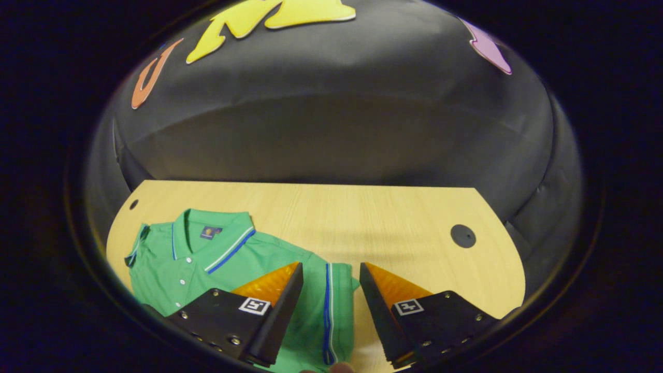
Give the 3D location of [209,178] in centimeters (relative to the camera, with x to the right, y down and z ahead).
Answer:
(-29.6, -3.4, 32.0)

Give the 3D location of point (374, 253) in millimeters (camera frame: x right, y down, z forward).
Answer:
(53, 87, 188)

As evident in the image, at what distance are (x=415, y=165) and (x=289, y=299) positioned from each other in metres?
0.308

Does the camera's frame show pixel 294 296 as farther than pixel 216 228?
No

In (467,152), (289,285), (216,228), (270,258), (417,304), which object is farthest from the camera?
(467,152)

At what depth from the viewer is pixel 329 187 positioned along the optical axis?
30.3 cm

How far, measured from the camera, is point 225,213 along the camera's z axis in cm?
23.0

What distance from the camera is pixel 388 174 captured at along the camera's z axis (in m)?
0.307

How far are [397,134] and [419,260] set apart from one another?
21.7 cm

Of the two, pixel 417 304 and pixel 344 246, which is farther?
pixel 344 246

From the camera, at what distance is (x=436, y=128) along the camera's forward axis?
22.5cm

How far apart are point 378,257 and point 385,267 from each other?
0.016 m

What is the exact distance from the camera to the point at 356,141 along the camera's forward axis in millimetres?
257

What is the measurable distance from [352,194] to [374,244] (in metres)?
0.114

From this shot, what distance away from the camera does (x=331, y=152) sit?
0.899 ft

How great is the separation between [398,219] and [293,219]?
6.20 inches

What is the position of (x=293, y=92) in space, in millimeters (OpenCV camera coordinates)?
(-56, -163, 196)

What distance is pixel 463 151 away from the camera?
0.249 m

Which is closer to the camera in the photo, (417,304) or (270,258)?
(417,304)

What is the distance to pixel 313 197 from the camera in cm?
28.0

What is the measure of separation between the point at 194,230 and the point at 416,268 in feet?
1.116

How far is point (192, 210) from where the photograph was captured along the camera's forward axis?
0.231 m

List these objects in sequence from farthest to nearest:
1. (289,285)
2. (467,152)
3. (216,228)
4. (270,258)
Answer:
(467,152) → (216,228) → (270,258) → (289,285)
